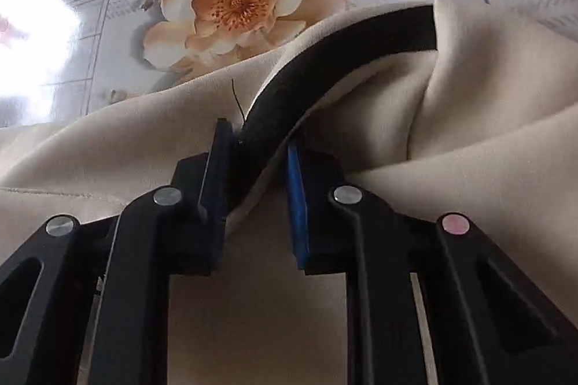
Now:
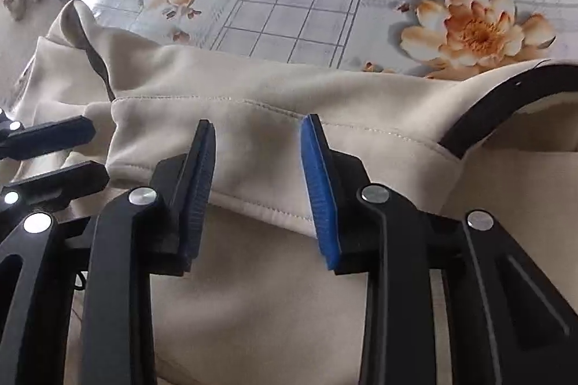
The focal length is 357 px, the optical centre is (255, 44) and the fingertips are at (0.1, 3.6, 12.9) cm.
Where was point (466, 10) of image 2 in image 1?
out of view
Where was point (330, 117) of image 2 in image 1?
[63, 186]
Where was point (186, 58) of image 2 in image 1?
out of view
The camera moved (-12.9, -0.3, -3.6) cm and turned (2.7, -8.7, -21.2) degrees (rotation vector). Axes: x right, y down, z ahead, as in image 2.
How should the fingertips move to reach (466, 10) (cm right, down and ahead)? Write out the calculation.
In image 1: out of view, so can't triangulate
Depth ~ 22.4 cm
Right of the camera ~ 15.2 cm
Down from the camera ~ -2.4 cm
From the fingertips = (right, down, depth) - fingertips = (15.2, -2.4, 22.4) - (0.1, 3.6, 12.9) = (15.1, -6.0, 9.5) cm
Would closing now pinch that exact spot? no
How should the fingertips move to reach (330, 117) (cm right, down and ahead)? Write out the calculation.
In image 1: (63, 186)
Lens distortion: too large to triangulate
Depth ~ 17.5 cm
Right of the camera ~ 3.8 cm
Down from the camera ~ 3.7 cm
From the fingertips = (right, down, depth) - fingertips = (3.8, 3.7, 17.5) - (0.1, 3.6, 12.9) = (3.7, 0.1, 4.6) cm
Would closing now pinch that exact spot? no
